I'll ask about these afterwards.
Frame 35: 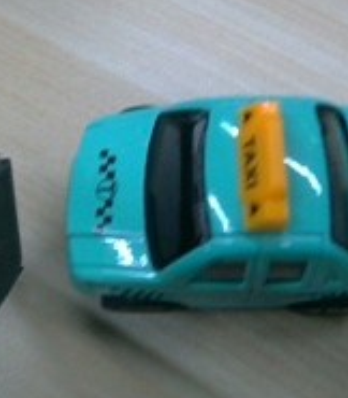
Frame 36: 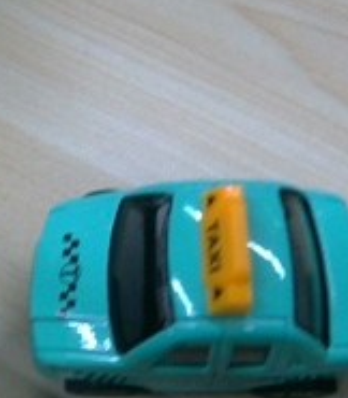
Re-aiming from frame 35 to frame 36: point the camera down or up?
up
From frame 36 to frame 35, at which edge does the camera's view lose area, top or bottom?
top
